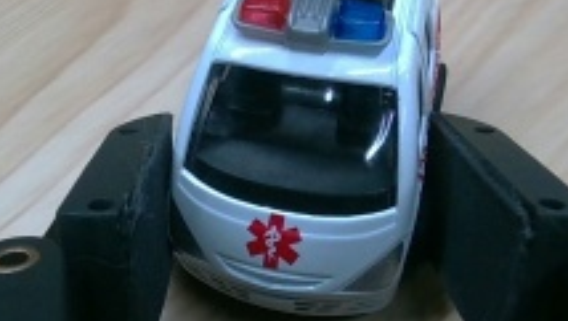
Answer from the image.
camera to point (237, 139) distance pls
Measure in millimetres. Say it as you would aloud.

Eighty-nine millimetres.

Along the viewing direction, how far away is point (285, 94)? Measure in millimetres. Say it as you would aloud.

Eighty-nine millimetres.

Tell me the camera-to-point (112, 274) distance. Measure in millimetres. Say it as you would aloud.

Seventy-two millimetres.

